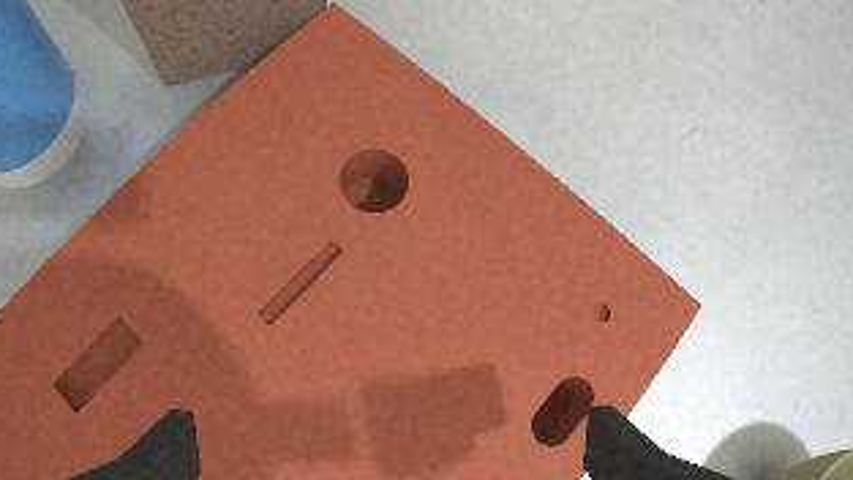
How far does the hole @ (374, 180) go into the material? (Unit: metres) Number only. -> 0.023
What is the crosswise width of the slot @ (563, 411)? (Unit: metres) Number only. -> 0.012
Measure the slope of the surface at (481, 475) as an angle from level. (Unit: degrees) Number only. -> 0
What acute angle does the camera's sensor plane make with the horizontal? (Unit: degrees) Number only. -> 18
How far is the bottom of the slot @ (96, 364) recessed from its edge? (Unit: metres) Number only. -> 0.007
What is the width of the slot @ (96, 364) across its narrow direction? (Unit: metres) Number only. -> 0.011
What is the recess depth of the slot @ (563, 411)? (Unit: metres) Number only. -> 0.021
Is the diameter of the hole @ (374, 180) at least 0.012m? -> Yes
